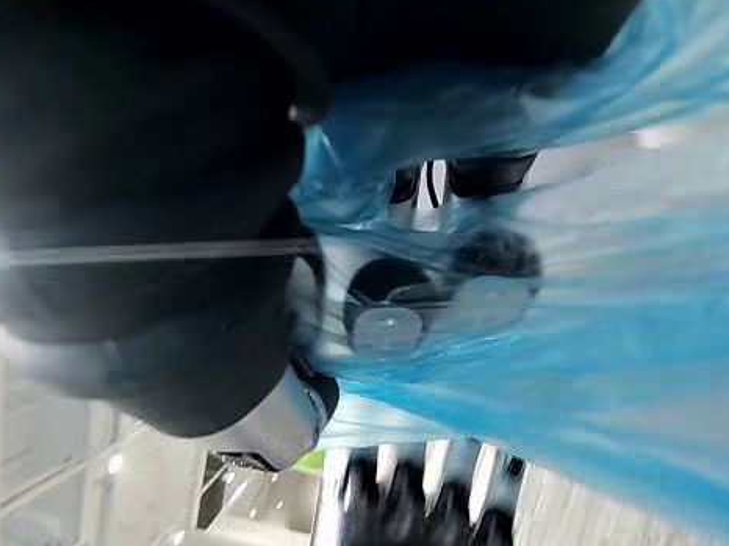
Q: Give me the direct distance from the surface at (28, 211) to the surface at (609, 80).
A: approximately 146 mm
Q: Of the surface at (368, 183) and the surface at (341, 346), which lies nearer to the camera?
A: the surface at (368, 183)
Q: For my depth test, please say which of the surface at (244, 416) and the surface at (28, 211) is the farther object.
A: the surface at (244, 416)
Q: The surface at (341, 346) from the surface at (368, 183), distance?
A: approximately 81 mm
